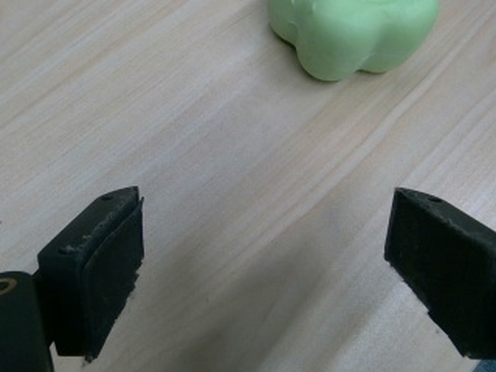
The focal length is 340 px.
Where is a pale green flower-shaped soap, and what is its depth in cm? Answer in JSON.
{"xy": [351, 34], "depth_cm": 11.9}
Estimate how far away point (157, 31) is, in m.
0.15
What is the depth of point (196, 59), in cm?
15.0
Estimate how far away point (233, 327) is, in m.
0.12
